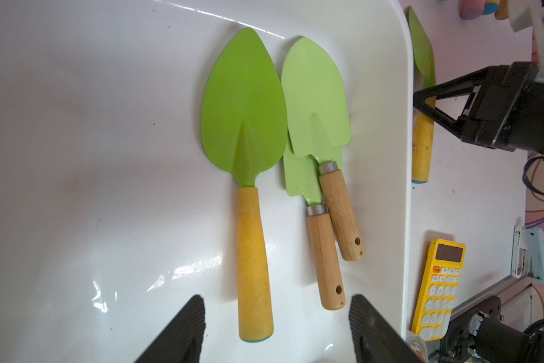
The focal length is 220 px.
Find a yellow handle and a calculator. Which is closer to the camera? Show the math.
Yellow handle: at (254, 291), depth ≈ 15.8 cm
Calculator: at (445, 253), depth ≈ 31.5 cm
Depths: 15.8 < 31.5
Answer: yellow handle
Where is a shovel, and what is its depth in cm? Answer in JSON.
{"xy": [243, 113], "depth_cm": 17.7}
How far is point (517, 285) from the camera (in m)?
0.480
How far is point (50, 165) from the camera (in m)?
0.130
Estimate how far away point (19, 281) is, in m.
0.126
